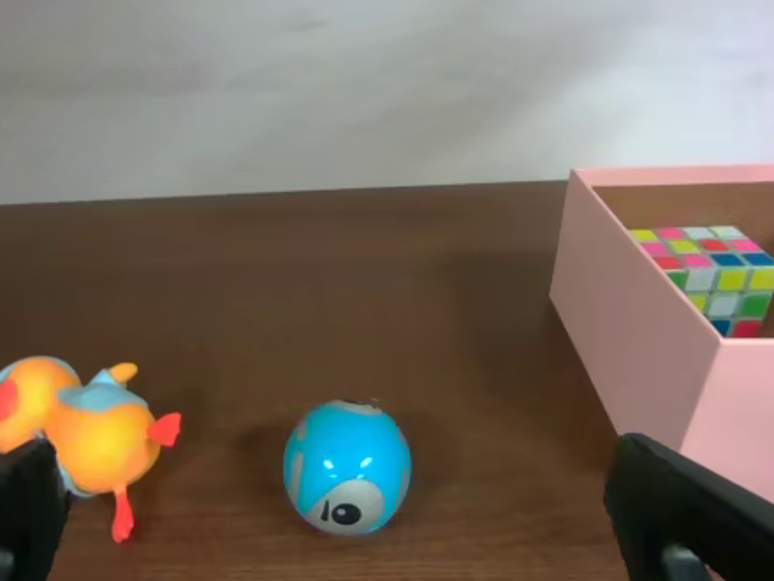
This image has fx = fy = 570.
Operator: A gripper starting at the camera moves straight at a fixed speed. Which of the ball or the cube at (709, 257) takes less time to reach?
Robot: the ball
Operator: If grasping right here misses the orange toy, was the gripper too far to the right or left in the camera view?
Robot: right
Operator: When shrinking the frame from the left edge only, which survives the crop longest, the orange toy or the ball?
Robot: the ball
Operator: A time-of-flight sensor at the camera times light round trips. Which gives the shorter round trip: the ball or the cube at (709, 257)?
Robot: the ball
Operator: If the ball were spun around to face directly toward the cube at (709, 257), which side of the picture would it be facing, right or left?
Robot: right
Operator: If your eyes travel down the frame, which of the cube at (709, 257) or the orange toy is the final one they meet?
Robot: the orange toy
